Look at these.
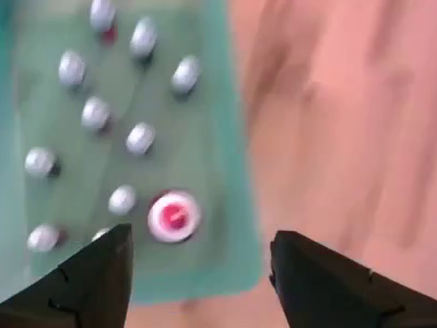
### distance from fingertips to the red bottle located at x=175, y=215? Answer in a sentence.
I'd put it at 3.6 inches.

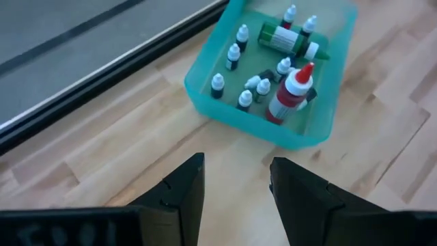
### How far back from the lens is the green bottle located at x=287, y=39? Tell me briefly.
Approximately 13.7 inches.

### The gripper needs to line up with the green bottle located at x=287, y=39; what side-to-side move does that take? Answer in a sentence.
It's 3.7 inches to the right.

